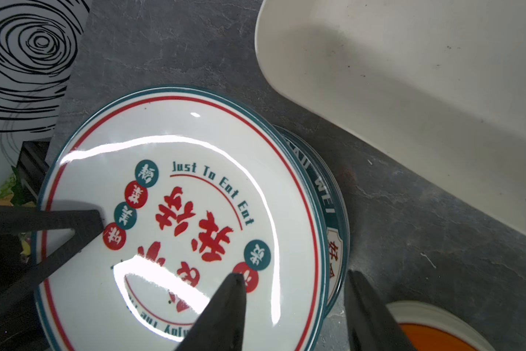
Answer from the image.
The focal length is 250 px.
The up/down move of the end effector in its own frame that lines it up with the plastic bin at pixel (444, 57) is 5 cm up.
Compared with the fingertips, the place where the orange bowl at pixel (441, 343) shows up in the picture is lower.
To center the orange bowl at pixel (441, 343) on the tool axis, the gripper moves 9 cm to the right and 8 cm down.
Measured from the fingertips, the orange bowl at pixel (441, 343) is 12 cm away.
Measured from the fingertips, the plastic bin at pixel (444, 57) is 20 cm away.
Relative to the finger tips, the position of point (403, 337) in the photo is lower.
